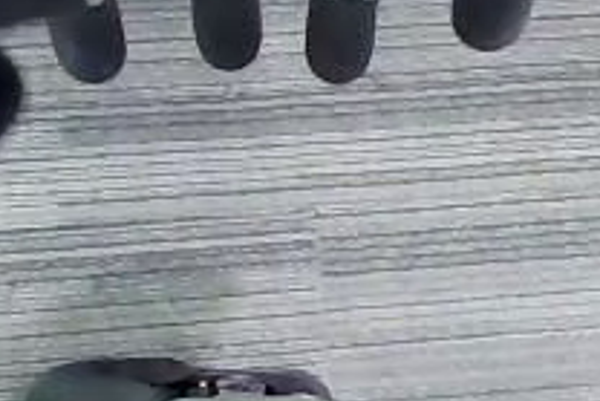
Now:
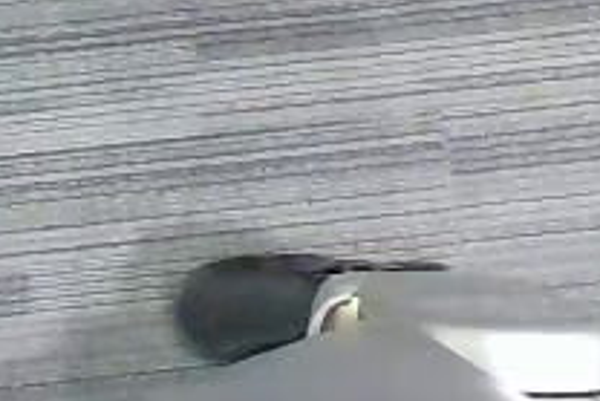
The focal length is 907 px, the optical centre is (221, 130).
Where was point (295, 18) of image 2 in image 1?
[169, 106]
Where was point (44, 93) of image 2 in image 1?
out of view
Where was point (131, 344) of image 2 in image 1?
out of view
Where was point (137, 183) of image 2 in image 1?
out of view
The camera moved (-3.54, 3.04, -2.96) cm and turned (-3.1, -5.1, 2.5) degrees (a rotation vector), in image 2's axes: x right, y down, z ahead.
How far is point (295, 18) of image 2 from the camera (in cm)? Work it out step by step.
In image 1: (169, 106)
Lens distortion: small
With the camera's turn undone = (169, 106) rotated by (3.1, 5.1, -2.5) degrees = (248, 57)
Parallax in x = 248 - 295 = -47 px
Pixels from centre = 248 - 221 = 27 px
Depth = (focal length × move right - pixels from centre × move ahead) / parallax = (907 × (-3.54) - 27 × (-2.96)) / (-47) = (-3210.78 - (-79.92)) / (-47) = -3130.86 / (-47) = 66.6 cm
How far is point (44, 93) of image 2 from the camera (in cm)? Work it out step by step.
In image 1: out of view, so can't triangulate
Depth ≈ 65.1 cm
